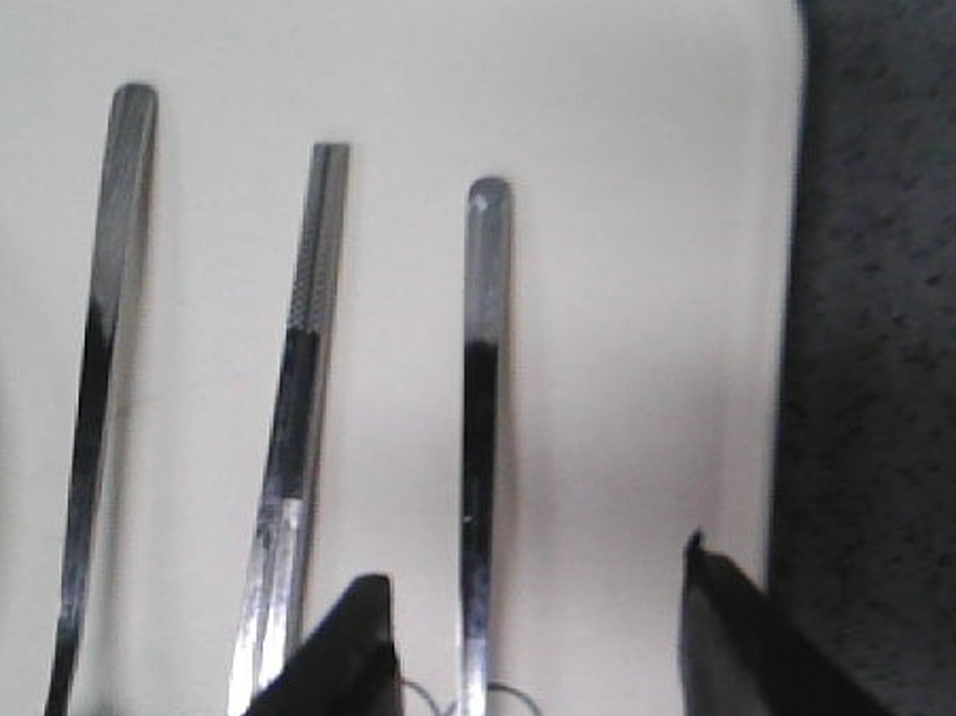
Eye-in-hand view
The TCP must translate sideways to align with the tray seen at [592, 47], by 1 cm to the right.
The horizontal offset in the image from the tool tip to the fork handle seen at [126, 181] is 9 cm to the left.
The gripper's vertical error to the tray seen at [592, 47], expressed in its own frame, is 5 cm up.
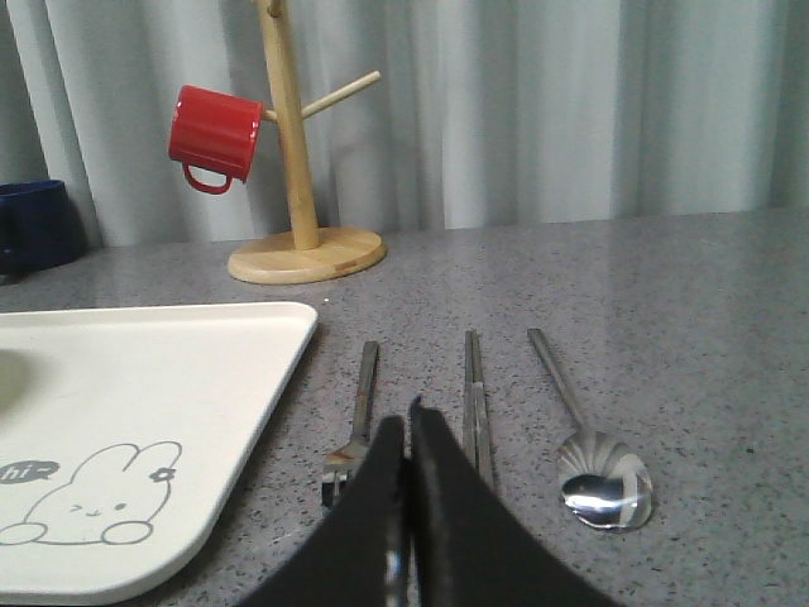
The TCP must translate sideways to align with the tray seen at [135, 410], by 15 cm to the left.
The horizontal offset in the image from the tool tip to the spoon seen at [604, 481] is 8 cm to the right.
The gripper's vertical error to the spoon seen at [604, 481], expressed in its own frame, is 9 cm down.
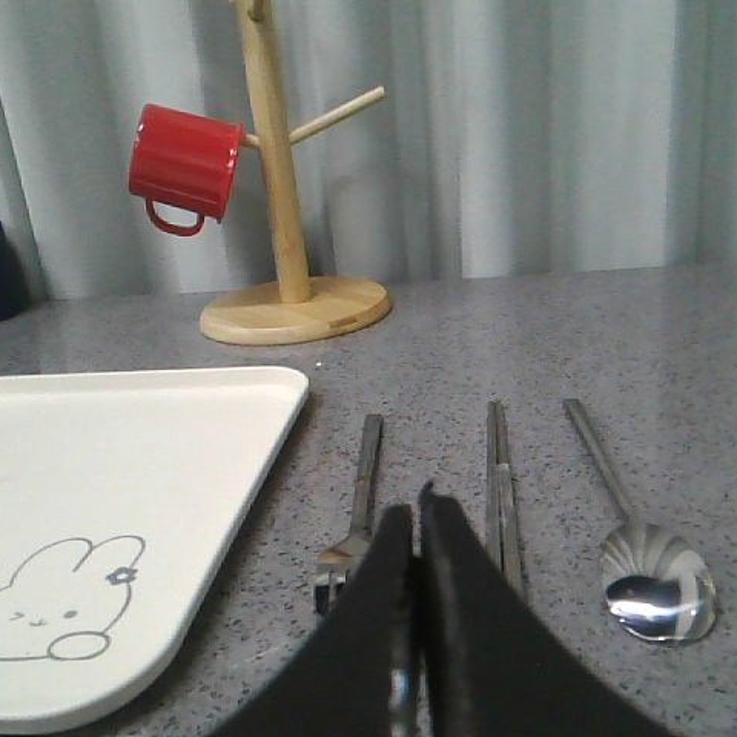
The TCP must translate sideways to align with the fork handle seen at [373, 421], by 2 cm to the left.
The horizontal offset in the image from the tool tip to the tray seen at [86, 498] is 15 cm to the left.
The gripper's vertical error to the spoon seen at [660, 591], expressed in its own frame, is 9 cm down.
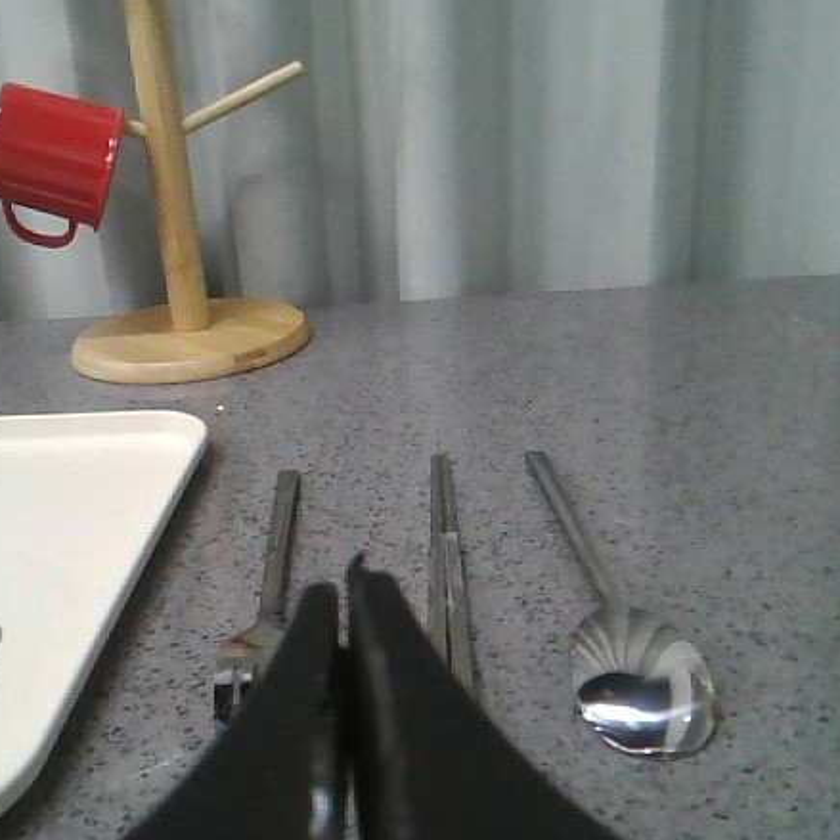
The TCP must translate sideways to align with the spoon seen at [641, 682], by 8 cm to the right.
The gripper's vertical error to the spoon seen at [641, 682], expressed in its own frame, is 9 cm down.
